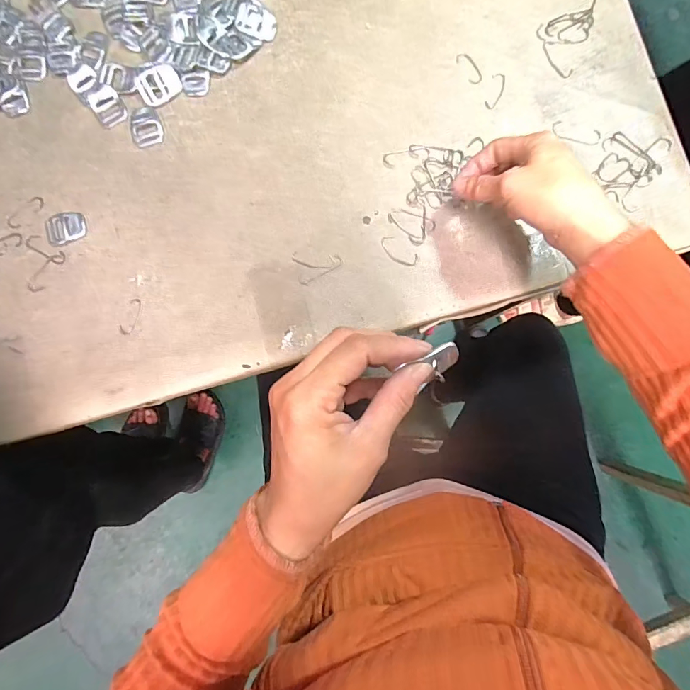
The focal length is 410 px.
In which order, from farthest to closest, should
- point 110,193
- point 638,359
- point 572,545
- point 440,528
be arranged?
point 110,193 > point 572,545 > point 440,528 > point 638,359

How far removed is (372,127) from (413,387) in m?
0.29

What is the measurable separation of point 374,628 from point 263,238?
32.0 centimetres

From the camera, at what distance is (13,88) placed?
41.9cm

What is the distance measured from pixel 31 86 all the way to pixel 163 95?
0.14m

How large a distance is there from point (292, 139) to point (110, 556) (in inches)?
53.32

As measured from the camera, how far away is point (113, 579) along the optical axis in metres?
1.24

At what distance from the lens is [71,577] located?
0.49 m

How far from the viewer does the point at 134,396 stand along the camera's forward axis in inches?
14.96

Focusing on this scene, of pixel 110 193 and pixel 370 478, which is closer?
pixel 370 478

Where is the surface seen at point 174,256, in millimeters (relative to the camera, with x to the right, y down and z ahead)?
(-162, -84, 394)

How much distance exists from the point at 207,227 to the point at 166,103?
0.447 ft

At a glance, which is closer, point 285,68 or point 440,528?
point 440,528

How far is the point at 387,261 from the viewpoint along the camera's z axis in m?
0.38

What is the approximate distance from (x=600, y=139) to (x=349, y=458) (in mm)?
383

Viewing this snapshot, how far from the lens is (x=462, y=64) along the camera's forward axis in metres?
0.40

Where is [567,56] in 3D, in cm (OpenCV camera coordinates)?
(21.0, -27.3, 39.2)

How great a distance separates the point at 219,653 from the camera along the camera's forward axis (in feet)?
0.77

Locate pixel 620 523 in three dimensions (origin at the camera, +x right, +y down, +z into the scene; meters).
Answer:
(0.755, 0.487, 1.135)

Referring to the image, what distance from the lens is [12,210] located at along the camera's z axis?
41.1cm

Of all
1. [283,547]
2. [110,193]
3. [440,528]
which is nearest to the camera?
[283,547]

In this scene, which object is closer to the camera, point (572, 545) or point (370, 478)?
point (370, 478)

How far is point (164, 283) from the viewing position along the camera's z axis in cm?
39.1
